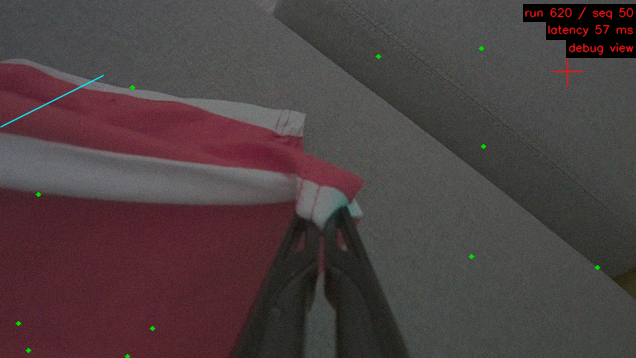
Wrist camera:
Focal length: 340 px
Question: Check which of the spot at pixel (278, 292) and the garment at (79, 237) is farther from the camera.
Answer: garment at (79, 237)

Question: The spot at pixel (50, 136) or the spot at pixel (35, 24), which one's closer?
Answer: spot at pixel (50, 136)

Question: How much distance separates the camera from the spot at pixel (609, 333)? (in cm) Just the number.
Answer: 27.0

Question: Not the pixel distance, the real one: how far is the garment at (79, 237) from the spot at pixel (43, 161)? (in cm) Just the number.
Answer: 4.3

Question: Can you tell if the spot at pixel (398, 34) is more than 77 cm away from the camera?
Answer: Nope.

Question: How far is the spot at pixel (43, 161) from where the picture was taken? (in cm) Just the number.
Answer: 15.5

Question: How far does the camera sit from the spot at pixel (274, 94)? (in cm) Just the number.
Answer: 26.4

